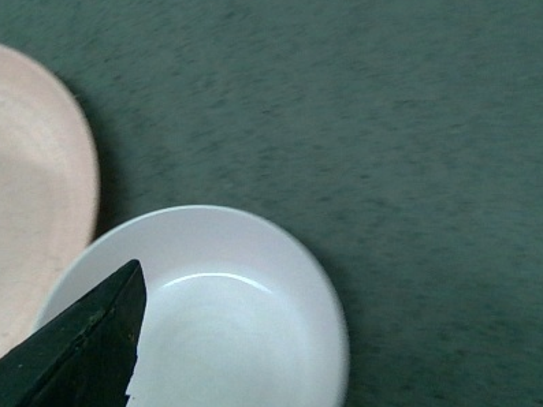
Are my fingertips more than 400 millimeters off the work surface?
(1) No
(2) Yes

1

